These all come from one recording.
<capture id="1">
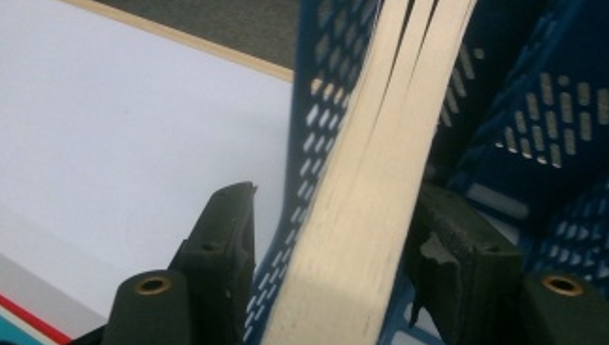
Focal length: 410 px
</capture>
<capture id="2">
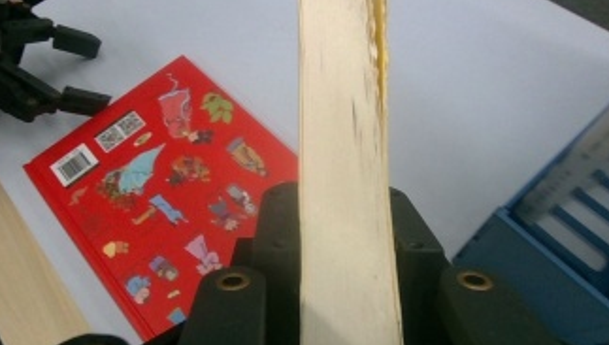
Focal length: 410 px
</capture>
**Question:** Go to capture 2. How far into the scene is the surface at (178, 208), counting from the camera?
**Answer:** Looks like 320 millimetres.

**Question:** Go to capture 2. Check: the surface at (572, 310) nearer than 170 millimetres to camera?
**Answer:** no

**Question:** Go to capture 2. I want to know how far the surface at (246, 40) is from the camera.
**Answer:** About 413 millimetres from the camera.

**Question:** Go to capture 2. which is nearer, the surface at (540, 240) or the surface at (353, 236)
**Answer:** the surface at (353, 236)

